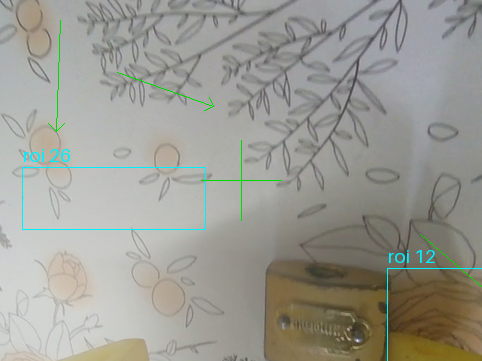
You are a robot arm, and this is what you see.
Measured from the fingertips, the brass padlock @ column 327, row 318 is 2.3 cm away.
